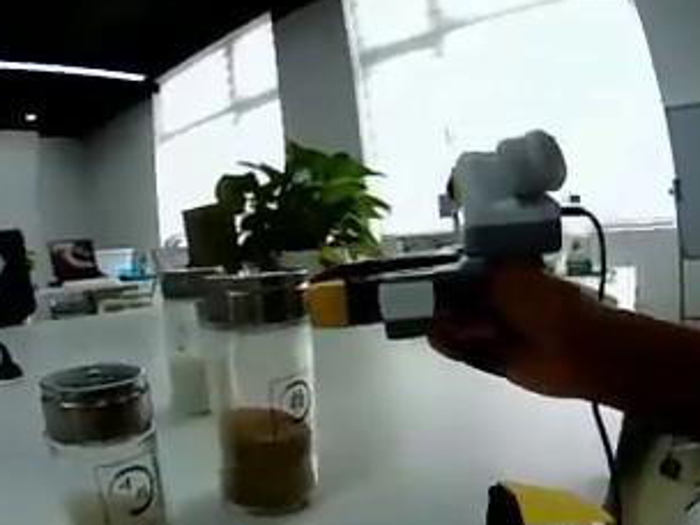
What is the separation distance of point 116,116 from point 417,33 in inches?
136.64

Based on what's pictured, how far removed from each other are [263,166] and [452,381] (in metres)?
0.733

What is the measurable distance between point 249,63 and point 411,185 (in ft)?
5.444

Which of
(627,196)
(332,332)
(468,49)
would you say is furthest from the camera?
(468,49)

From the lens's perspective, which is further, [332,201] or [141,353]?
[332,201]

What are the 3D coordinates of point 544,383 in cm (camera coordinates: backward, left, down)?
(-27.0, -12.0, 6.9)

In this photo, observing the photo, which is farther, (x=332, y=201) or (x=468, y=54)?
(x=468, y=54)

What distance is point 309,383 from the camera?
0.233 m

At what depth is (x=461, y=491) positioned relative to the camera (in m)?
0.238

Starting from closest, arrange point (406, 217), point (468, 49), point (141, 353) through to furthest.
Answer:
point (141, 353) → point (468, 49) → point (406, 217)

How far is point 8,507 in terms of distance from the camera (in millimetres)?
190

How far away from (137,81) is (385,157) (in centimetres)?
281.0

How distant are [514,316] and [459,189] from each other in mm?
83

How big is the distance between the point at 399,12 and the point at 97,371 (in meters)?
2.913

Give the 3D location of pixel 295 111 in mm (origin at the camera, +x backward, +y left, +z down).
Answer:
(-3094, 328, -998)

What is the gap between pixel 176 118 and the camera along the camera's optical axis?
3997 millimetres

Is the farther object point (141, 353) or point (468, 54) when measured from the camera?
point (468, 54)

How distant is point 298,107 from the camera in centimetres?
308.2

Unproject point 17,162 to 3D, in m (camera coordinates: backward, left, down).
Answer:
(-4.149, 3.433, -1.123)

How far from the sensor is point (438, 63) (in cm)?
251.8

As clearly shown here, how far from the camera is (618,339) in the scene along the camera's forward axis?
0.810 feet

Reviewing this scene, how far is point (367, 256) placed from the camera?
1122mm

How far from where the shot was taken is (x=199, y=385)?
37.3 cm
